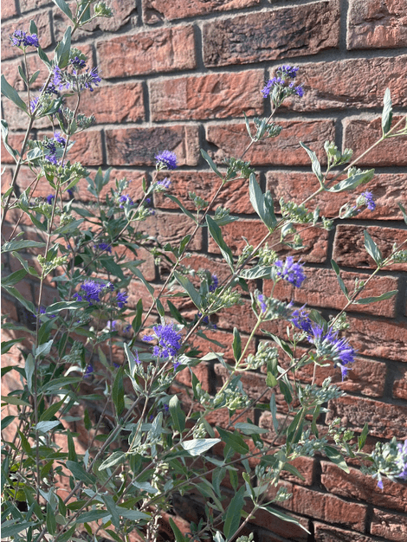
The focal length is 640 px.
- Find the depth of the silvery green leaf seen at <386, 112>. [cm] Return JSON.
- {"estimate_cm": 78.5}
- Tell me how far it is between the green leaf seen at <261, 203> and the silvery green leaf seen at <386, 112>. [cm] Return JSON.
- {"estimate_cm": 18.9}
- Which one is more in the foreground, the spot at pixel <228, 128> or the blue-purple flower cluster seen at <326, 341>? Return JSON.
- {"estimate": "blue-purple flower cluster seen at <326, 341>"}
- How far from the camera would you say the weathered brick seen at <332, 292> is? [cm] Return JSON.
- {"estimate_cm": 100.8}
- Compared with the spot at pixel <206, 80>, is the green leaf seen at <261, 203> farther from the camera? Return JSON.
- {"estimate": false}
